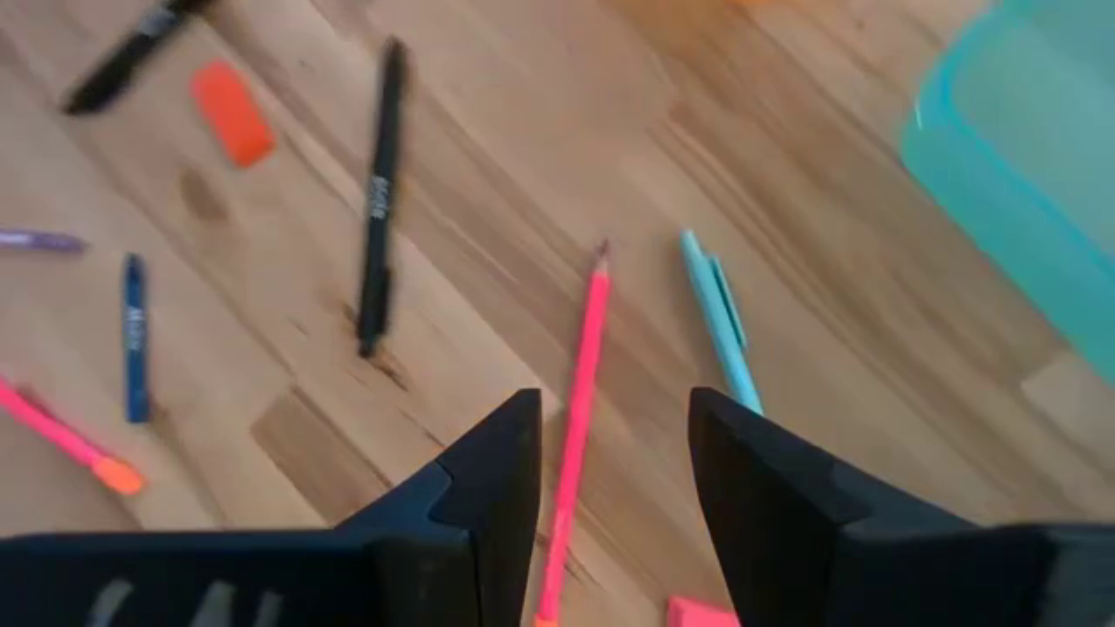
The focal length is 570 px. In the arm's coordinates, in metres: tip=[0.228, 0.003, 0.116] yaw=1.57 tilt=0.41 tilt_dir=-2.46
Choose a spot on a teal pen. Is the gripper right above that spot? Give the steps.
Teal pen: at (718, 323)
Spot straight below the gripper: (677, 346)
Gap right in the picture ≈ 0.017 m
Gap up in the picture ≈ 0.010 m
Picture right, in the arm's axes = (cos(yaw), sin(yaw)) = (cos(1.57), sin(1.57)) = (0.001, 1.000)
Picture up, in the arm's axes = (-sin(yaw), cos(yaw)) = (-1.000, 0.001)
Move = gap right × picture right + gap up × picture up = 0.017 × (0.001, 1.000) + 0.010 × (-1.000, 0.001) = (-0.010, 0.017) m
Goal = tip + move = (0.228, 0.003) + (-0.010, 0.017) = (0.218, 0.020) m
Distance to move = √((-0.010)² + 0.017²) = 0.01972 m
Lined up (within 0.02 m)? 0.01972 < 0.02, so yes
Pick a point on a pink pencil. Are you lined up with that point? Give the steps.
Pink pencil: at (581, 401)
Spot straight below the gripper: (677, 346)
Gap right in the picture ≈ -0.040 m
Gap up in the picture ≈ -0.025 m
Picture right, in the arm's axes = (cos(yaw), sin(yaw)) = (cos(1.57), sin(1.57)) = (0.001, 1.000)
Picture up, in the arm's axes = (-sin(yaw), cos(yaw)) = (-1.000, 0.001)
Move = gap right × picture right + gap up × picture up = -0.040 × (0.001, 1.000) + (-0.025) × (-1.000, 0.001) = (0.025, -0.040) m
Goal = tip + move = (0.228, 0.003) + (0.025, -0.040) = (0.253, -0.037) m
Distance to move = √(0.025² + (-0.040)²) = 0.047 m
Lined up (within 0.02 m)? 0.047 ≥ 0.02, so no
